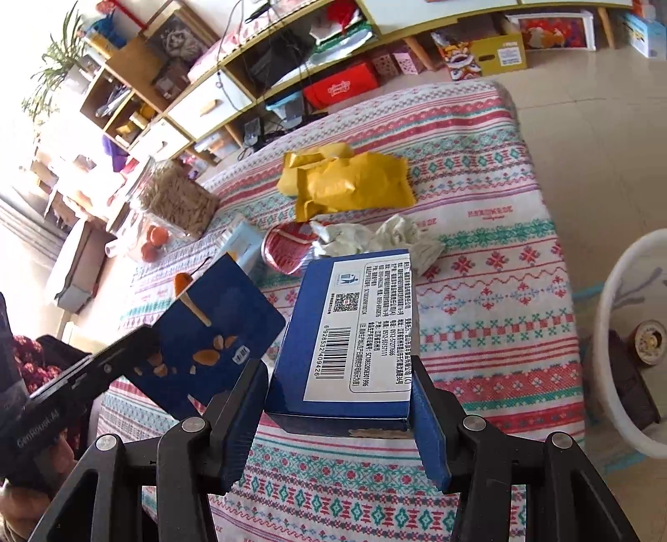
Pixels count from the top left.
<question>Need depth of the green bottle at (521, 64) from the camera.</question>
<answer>No green bottle in this image.</answer>
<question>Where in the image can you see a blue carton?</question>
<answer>(354, 329)</answer>
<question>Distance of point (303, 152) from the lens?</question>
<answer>Approx. 312 mm.</answer>
